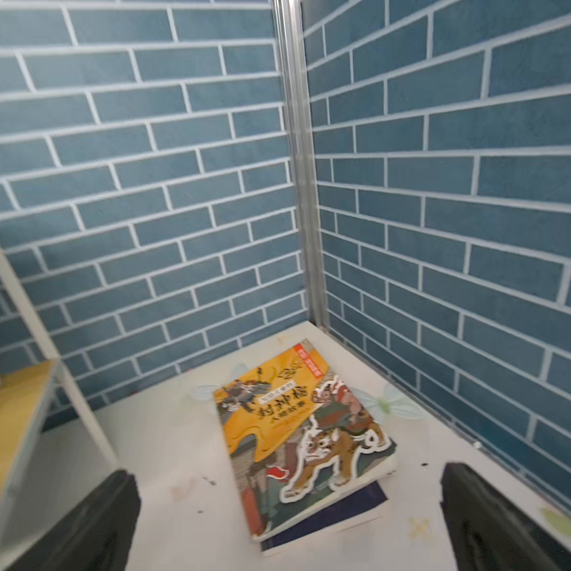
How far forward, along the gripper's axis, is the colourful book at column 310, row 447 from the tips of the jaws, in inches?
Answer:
8.4 inches.
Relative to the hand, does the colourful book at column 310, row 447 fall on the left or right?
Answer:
Right.
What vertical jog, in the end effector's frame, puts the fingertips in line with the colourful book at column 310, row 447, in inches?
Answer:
9.6 inches down.
